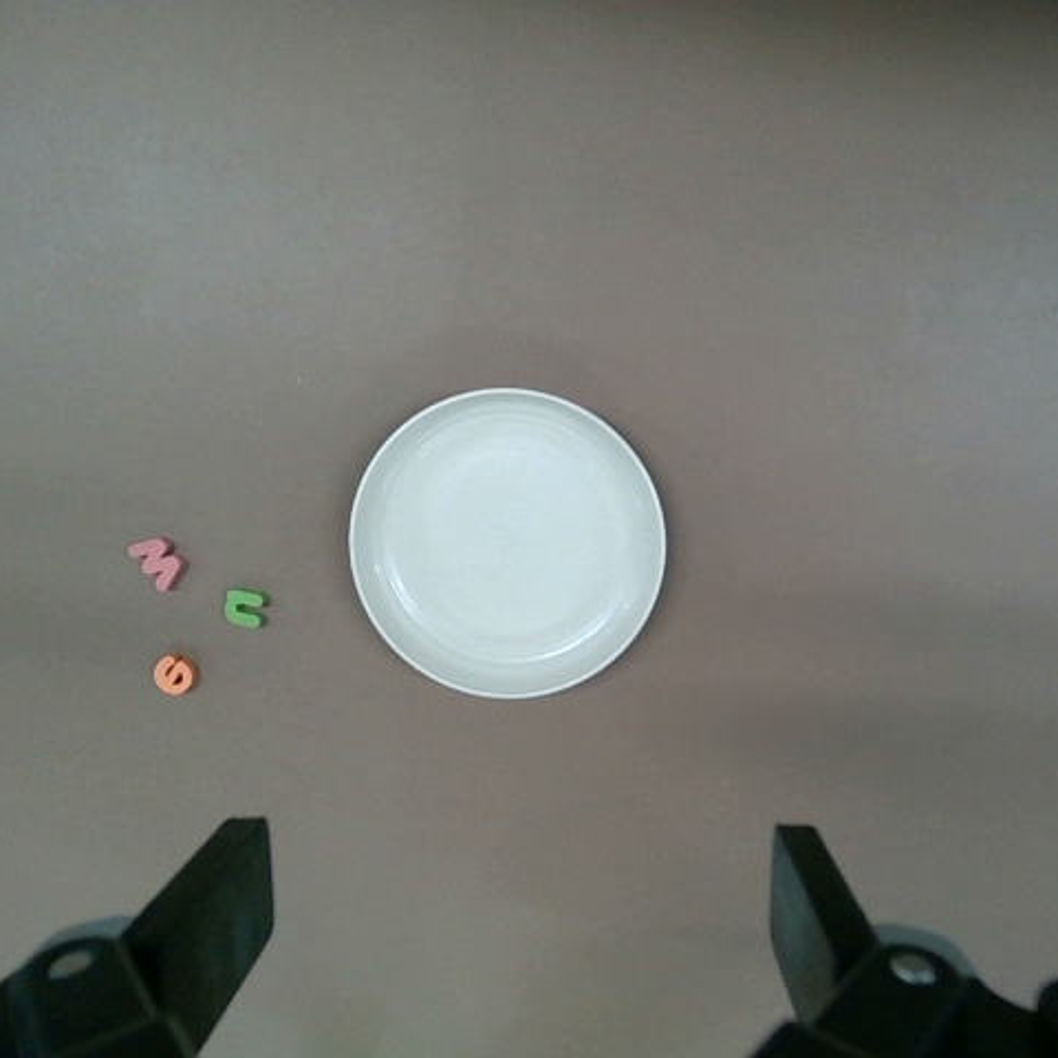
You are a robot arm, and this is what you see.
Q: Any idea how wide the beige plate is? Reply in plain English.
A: Close to 20.0 cm.
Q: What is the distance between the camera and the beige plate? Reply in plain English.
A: Approximately 55.7 cm.
